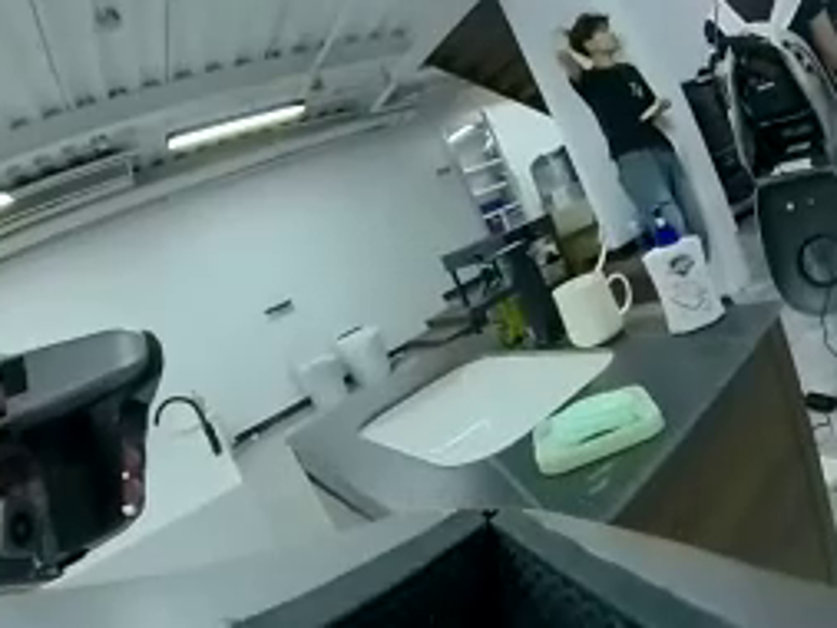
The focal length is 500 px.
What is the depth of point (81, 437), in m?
0.206
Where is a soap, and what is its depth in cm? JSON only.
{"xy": [600, 424], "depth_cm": 46.1}
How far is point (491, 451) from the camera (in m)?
0.557
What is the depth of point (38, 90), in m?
2.410
